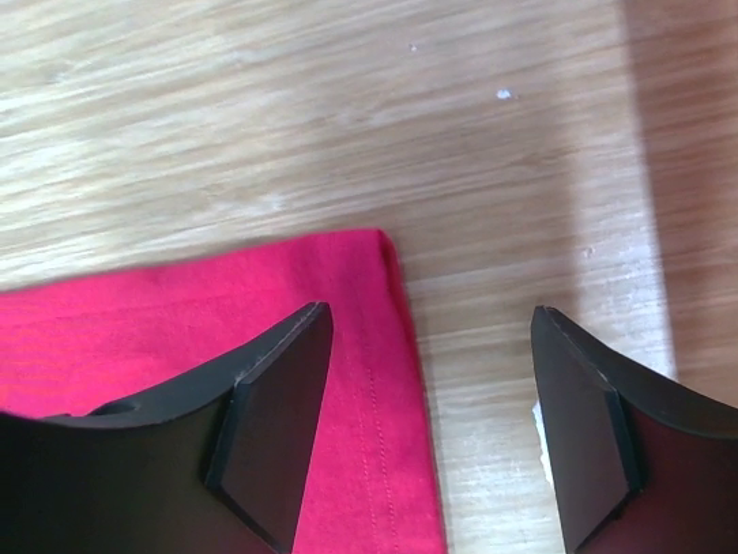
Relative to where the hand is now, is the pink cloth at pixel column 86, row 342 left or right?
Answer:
That's left.
